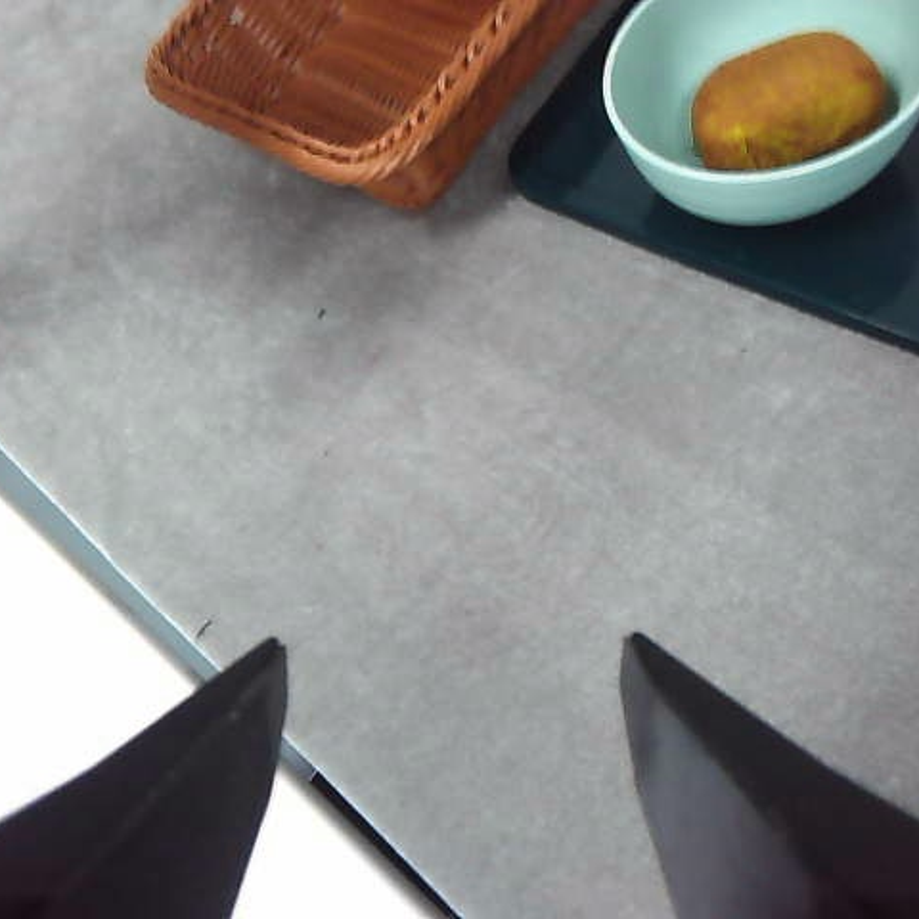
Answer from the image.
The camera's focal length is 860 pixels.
- Does a leftward nudge carry the golden-brown oval fruit at pixel (785, 104) away from the centre or toward the centre of the image? Format: JSON
- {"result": "toward the centre"}
- If a plan requires the golden-brown oval fruit at pixel (785, 104) to be left of the gripper in the camera view, is that requirement met? Format: JSON
- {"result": "no"}
- To get the teal bowl at pixel (671, 43) more centred, should the arm rotate the camera a bit left? Format: JSON
- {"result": "no"}
